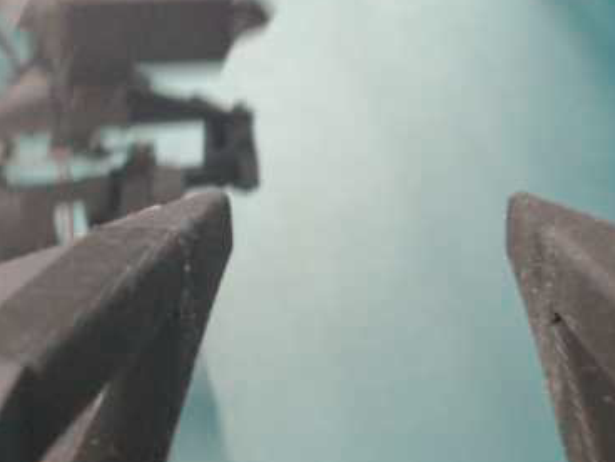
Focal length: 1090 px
Which has the lower depth value, the point at 228,320 or the point at 393,184?
Answer: The point at 228,320, it seems.
How long would a straight line from the point at 228,320 to the point at 320,275 be?
Answer: Close to 58 mm.
Estimate the distance from the camera to the point at 345,320.
Answer: The camera is 538 mm from the point at 345,320.
Ranking the point at 574,178 and the point at 320,275 by distance from the camera, which comes out farther?
Answer: The point at 574,178, I'd say.
How far are the point at 393,184 and the point at 177,149 from each other?
Answer: Somewhere around 123 mm.
What's the distance to the point at 507,77 from the camera position?
Answer: Estimated at 717 mm.
The point at 574,178 from the point at 507,77, distance?
Answer: It's about 103 mm.
